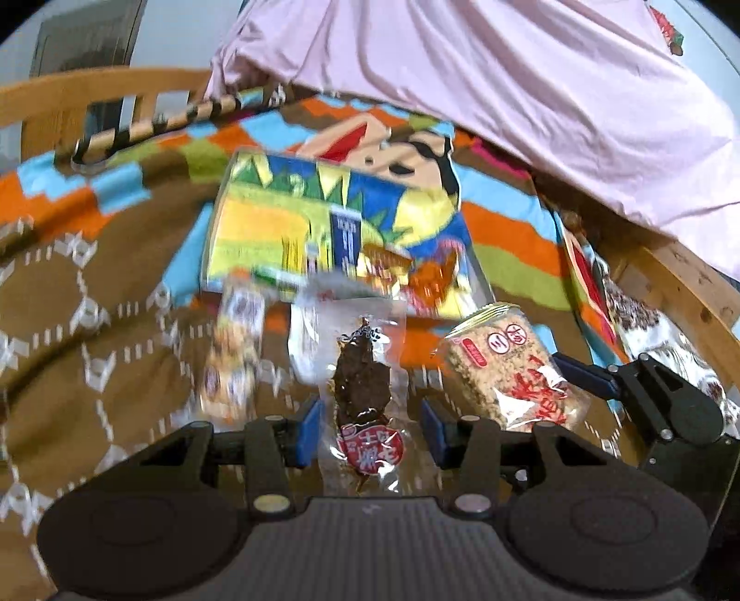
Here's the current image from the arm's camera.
Relative to the surface at [161, 432], the surface at [619, 148] is further back by 14 inches.
The straight-line distance between the surface at [320, 278] and the surface at [619, 148] is 28 inches.
Looking at the surface at [285, 75] and the surface at [511, 245], the one further back is the surface at [285, 75].
The surface at [414, 215] appears at a camera distance of 21 inches.
The distance between the lens and the surface at [320, 278] is 11 inches.
The distance between the lens and the surface at [616, 246] is 28 inches.
